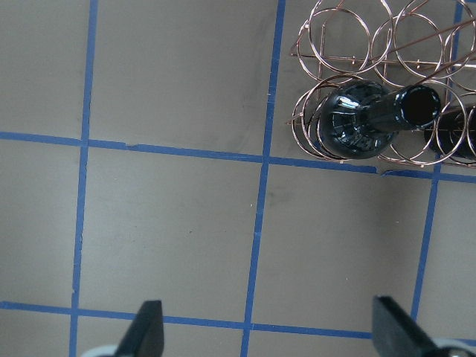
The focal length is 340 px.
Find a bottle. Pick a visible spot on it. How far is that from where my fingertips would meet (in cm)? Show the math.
Where the fingertips would meet: pixel (265, 305), depth ≈ 16.0 cm
Bottle: pixel (362, 117), depth ≈ 27.7 cm
Ahead = object depth − fingertip depth = 27.7 − 16.0 = 11.7 cm
Right of the fingertips ≈ 8.6 cm
Down from the fingertips ≈ -10.8 cm
Straight-line distance = √(ahead² + right² + down²) = √(11.7² + 8.6² + (-10.8)²) = 18.1 cm
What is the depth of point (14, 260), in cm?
47.5
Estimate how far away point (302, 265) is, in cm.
48.4
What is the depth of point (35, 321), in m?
0.485
